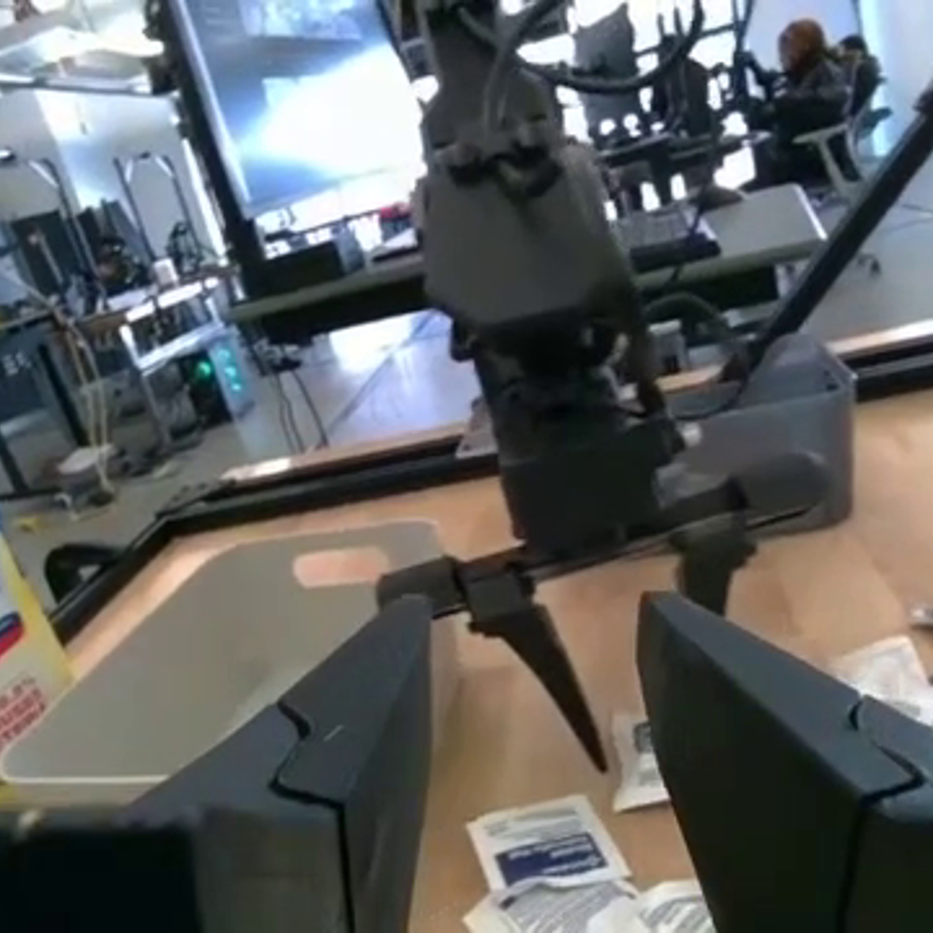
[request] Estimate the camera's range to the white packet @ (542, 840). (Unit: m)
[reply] 0.307
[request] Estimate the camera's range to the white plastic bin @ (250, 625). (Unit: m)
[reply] 0.465
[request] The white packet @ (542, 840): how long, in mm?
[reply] 48
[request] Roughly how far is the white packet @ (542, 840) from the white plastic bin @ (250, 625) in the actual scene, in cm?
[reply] 22.0
